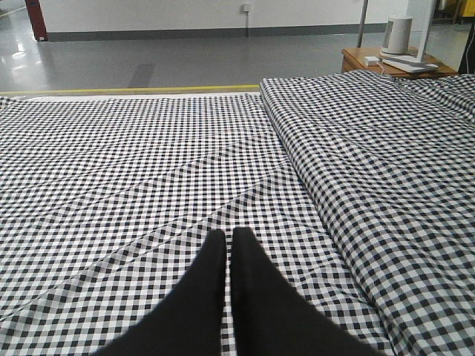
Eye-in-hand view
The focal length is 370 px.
Q1. wondering how long the smooth white cylindrical gadget is
Answer in m. Roughly is fine.
A1. about 0.2 m

